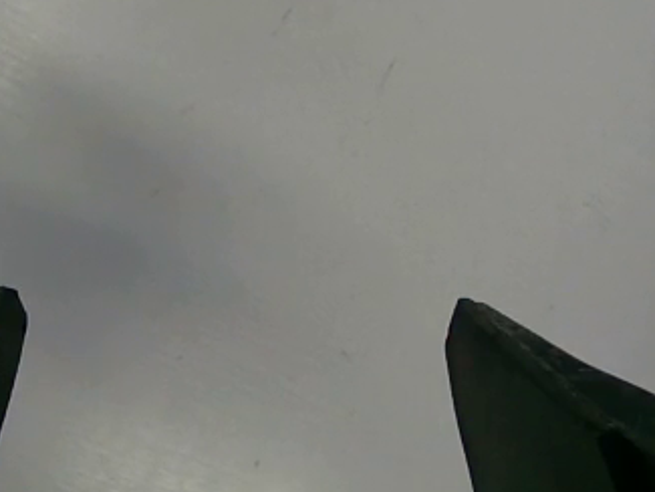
The scene depth at the spot at (x=293, y=297) is 0.42 m.
Measured from the camera, the spot at (x=210, y=97) is 0.37 m away.
Of the spot at (x=607, y=37) and the spot at (x=212, y=166), the shallower in depth is the spot at (x=212, y=166).
Relative to the camera, the spot at (x=448, y=126) sits at a depth of 0.44 m.
The camera is separated from the spot at (x=39, y=184) by 0.35 m.
In this image, the depth of the spot at (x=170, y=259) is roughly 0.38 m.
The estimated distance from the spot at (x=293, y=297) to the spot at (x=210, y=97) is 0.11 m.
